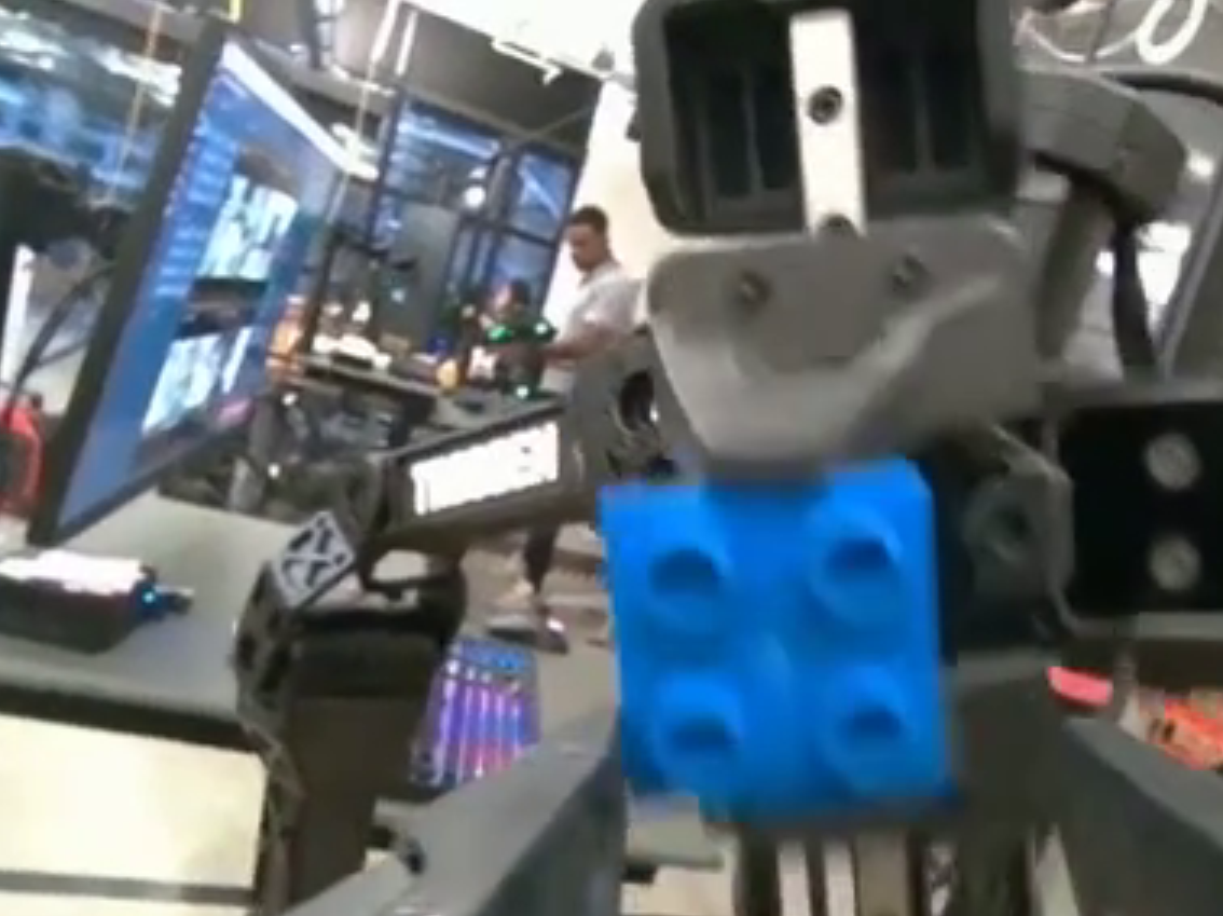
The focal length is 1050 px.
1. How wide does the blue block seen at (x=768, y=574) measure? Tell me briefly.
The blue block seen at (x=768, y=574) has a width of 31 mm.
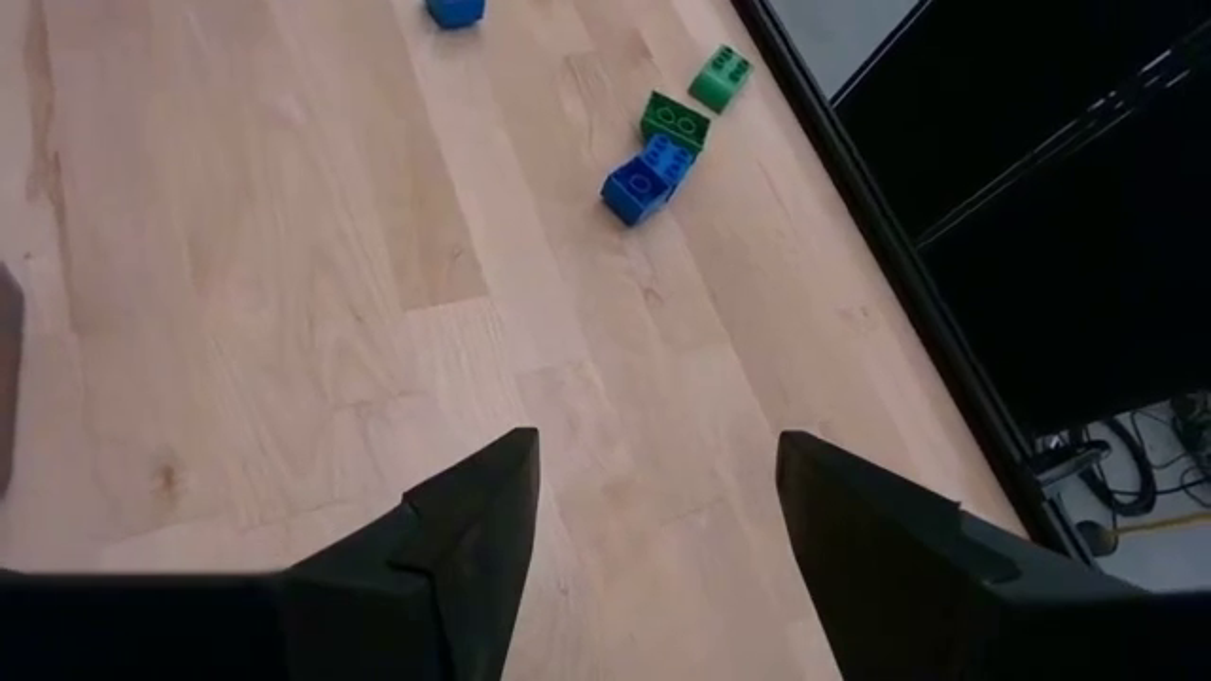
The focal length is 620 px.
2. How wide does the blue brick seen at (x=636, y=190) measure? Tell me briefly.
The blue brick seen at (x=636, y=190) has a width of 38 mm.
